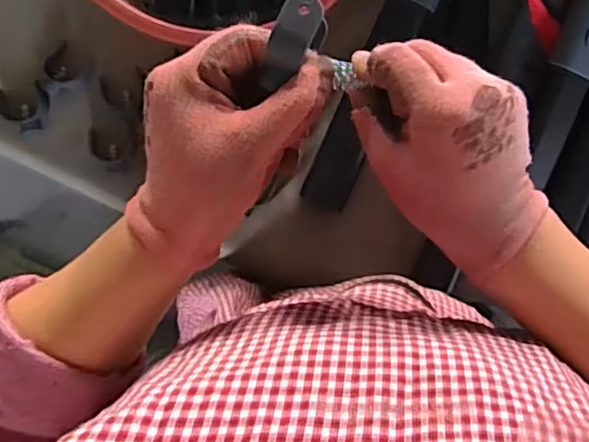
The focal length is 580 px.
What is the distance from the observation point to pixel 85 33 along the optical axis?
647 millimetres

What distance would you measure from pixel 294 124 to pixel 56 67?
1.415ft

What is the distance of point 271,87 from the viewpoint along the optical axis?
11.64 inches

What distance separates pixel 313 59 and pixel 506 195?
0.121 metres

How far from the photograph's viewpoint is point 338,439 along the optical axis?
0.775 feet

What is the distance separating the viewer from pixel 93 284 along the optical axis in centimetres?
32.3

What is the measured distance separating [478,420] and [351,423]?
5.0 centimetres

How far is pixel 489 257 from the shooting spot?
29.5cm

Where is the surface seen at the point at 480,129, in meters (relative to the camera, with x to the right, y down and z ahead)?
(0.088, -0.043, 0.260)

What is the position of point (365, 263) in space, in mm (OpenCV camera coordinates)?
(80, 43, 631)

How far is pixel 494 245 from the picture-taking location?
0.952 feet

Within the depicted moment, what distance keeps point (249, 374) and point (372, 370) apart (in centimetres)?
5.1

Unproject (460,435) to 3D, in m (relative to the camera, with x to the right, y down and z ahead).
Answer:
(0.065, 0.080, 0.228)

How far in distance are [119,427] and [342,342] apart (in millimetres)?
91

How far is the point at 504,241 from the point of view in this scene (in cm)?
28.7

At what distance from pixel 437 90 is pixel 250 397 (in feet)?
0.499

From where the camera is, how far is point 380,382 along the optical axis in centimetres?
25.2

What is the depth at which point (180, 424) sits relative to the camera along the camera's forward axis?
24.5 centimetres
